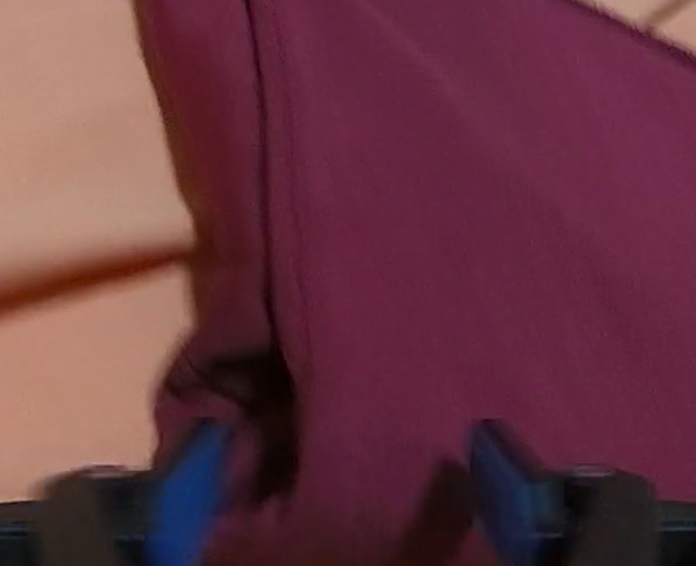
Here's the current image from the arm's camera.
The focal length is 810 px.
depth of the point at [178, 64]
~215 mm
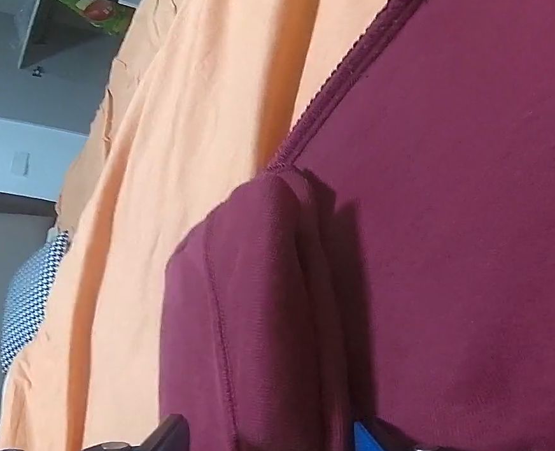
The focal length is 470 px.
depth of the point at [166, 127]
~419 mm
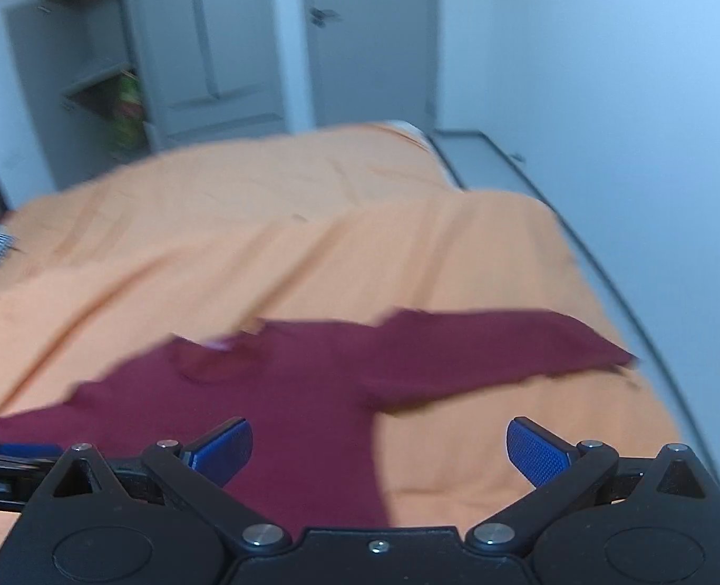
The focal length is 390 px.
depth of the point at [372, 98]
~2599 mm
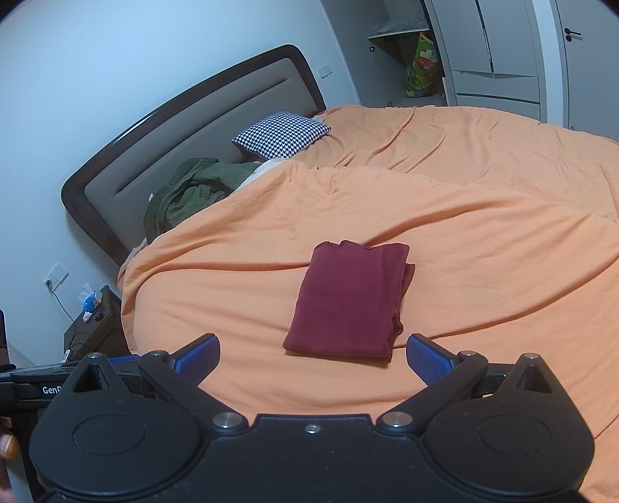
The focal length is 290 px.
depth of the point at [545, 317]
~394 mm
